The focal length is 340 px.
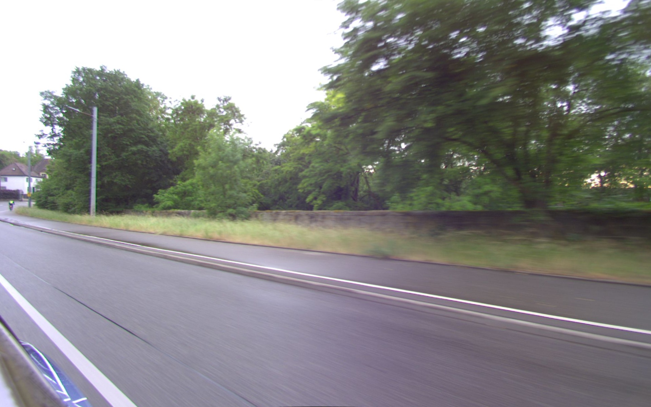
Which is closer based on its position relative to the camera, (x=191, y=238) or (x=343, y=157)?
(x=191, y=238)

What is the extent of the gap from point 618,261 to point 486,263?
229 centimetres

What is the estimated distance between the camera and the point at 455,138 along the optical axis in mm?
9906

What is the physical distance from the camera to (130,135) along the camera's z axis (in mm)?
32505

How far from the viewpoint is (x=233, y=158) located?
20704mm

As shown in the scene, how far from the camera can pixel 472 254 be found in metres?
7.73

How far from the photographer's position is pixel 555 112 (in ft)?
26.9

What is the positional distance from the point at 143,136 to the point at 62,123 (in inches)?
309

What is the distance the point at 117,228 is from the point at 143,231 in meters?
3.86

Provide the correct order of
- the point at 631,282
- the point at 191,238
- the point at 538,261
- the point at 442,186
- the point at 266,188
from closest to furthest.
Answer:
1. the point at 631,282
2. the point at 538,261
3. the point at 442,186
4. the point at 191,238
5. the point at 266,188

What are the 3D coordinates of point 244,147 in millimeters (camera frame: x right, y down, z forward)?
(-4816, -3386, 21419)

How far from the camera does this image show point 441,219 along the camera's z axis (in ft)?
41.6

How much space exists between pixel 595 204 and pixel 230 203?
670 inches

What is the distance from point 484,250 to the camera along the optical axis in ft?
26.3

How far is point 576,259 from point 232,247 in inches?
377

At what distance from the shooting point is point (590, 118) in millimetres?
8975

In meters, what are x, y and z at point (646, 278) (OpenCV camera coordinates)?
(5.29, 1.20, 5.49)

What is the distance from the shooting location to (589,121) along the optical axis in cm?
782

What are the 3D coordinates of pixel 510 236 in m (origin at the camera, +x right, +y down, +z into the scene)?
(6.25, 1.10, 11.15)

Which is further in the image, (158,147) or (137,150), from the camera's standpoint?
(158,147)

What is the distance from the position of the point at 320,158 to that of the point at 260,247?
15.2 m

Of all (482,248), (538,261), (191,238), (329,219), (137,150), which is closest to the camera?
(538,261)

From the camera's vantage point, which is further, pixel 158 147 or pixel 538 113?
pixel 158 147
